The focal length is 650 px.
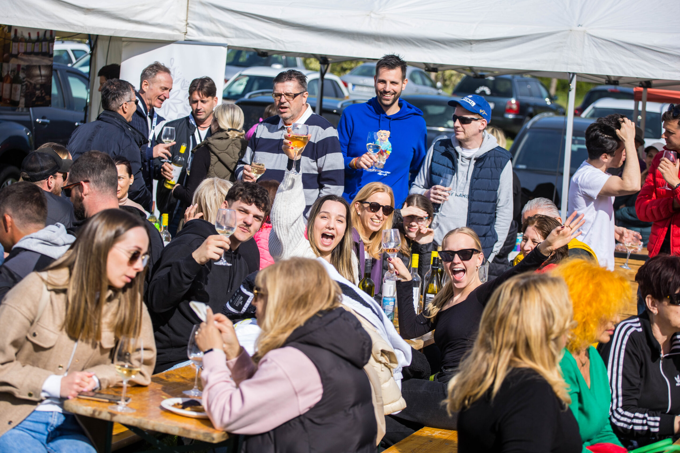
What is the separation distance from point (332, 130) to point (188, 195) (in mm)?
1592

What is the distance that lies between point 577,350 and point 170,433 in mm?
1770

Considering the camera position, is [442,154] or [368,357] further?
[442,154]

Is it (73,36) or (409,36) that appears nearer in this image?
(409,36)

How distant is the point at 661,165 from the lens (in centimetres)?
471

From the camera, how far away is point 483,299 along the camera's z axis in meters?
3.75

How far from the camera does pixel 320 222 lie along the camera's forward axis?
398 centimetres

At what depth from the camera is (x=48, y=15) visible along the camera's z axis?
621 centimetres

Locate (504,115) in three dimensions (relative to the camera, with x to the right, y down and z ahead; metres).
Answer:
(4.57, -3.09, 18.00)

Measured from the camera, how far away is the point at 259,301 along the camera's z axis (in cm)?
255

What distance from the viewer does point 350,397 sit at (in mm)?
2463

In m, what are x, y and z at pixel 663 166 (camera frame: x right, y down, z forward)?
(2.34, -0.44, 4.70)

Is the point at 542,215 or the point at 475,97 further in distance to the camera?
the point at 475,97

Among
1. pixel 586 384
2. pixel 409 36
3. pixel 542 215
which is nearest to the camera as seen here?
pixel 586 384

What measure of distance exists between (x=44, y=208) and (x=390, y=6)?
411 centimetres

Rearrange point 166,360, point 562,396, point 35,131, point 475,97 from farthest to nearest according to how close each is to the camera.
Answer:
point 35,131
point 475,97
point 166,360
point 562,396

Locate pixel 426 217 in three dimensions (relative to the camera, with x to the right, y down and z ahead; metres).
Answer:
(0.68, -0.07, 5.11)

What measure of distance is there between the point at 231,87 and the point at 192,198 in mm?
9018

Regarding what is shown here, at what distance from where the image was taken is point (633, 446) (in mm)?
3318

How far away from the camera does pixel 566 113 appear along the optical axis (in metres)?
6.71

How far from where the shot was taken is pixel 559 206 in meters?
9.27

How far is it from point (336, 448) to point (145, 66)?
547 cm

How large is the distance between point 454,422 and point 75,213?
248 centimetres
